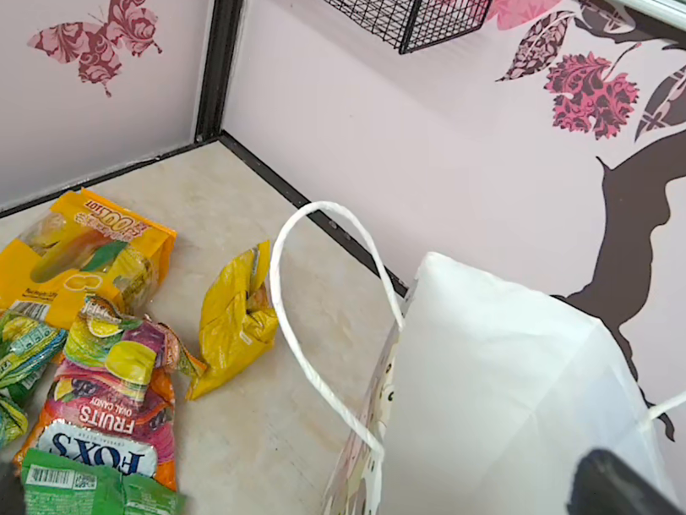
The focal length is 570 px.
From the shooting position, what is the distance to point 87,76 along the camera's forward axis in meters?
0.689

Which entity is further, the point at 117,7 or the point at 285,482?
the point at 117,7

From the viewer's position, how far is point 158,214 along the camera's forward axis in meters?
0.720

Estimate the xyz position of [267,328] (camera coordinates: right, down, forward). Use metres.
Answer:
(-0.074, 0.059, 0.545)

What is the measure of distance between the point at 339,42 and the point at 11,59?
0.398m

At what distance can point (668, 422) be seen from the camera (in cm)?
65.8

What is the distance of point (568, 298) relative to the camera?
2.210 feet

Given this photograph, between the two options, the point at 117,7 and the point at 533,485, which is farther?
the point at 117,7

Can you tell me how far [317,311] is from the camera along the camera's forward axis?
0.690 m

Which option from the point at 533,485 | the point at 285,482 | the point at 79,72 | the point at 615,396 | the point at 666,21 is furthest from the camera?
the point at 79,72

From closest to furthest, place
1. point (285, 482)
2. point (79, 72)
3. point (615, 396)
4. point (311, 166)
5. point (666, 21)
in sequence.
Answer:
point (615, 396) → point (666, 21) → point (285, 482) → point (79, 72) → point (311, 166)

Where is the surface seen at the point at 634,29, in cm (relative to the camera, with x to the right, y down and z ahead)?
(26.7, -19.9, 52.2)

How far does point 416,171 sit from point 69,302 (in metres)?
0.427

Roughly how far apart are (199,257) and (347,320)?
0.630ft

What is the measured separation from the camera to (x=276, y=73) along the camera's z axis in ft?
2.629

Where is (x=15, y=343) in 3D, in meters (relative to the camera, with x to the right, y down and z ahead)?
(-0.287, 0.068, 0.490)

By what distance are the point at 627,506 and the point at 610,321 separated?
0.618 metres

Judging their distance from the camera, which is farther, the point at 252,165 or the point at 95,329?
the point at 252,165

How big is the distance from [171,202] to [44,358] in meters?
0.284

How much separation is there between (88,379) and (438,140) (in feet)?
1.483

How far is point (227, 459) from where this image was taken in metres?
0.542

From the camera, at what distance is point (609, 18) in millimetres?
529

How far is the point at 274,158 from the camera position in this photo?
86.7 centimetres
